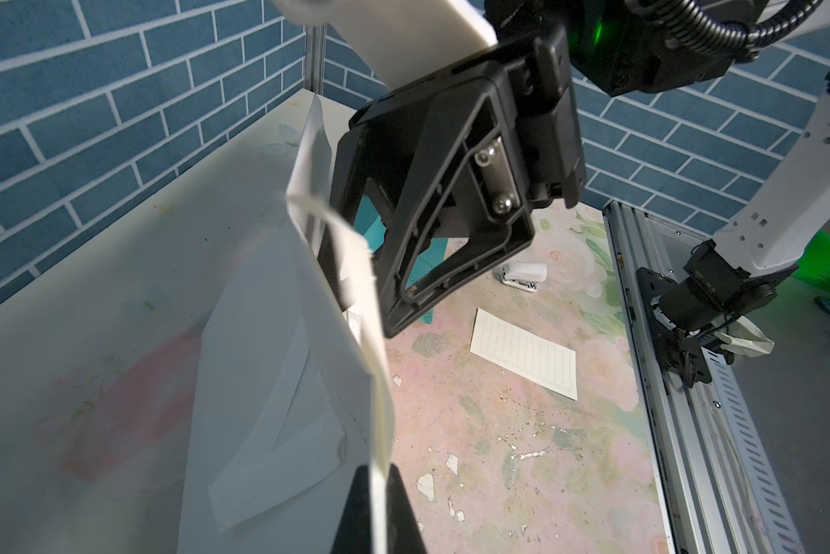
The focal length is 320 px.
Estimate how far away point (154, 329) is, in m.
0.342
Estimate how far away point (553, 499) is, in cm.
32.4
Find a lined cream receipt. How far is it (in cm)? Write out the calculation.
Position in the image: (511, 346)
Edges: (473, 330), (575, 376)
Size in the image = sqrt((575 - 473)**2 + (376 - 330)**2) = 112 px
Real size ~ 14.0 cm
Distance = focal length * real size / size in the image = 320 * 14.0 / 112 = 40.0 cm
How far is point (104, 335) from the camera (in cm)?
32.8
